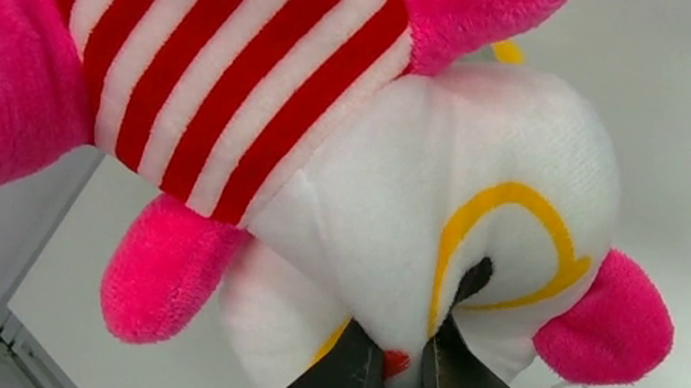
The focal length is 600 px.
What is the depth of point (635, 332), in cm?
14.4
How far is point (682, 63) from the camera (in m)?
0.50
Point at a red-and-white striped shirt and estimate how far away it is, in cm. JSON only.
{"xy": [232, 46], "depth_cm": 11.0}
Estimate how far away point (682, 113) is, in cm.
49.1
